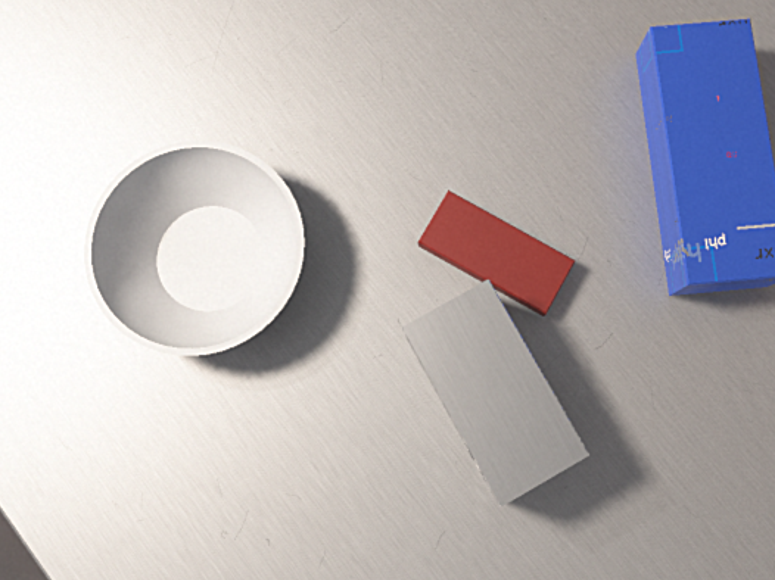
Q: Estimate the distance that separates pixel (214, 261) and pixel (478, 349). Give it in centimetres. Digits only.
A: 15
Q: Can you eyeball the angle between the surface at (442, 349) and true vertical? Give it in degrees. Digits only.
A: 90
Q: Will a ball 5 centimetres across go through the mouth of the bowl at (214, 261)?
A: yes
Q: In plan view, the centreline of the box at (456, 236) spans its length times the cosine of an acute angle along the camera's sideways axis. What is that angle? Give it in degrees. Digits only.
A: 30
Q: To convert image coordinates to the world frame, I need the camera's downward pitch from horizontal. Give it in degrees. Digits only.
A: 81
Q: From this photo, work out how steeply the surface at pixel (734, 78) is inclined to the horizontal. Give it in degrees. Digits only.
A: 0
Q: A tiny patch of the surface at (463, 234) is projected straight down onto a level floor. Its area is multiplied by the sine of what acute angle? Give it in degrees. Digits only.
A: 90
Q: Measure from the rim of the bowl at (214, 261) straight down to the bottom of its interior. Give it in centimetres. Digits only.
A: 3
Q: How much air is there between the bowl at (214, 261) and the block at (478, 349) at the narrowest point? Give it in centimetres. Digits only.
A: 5
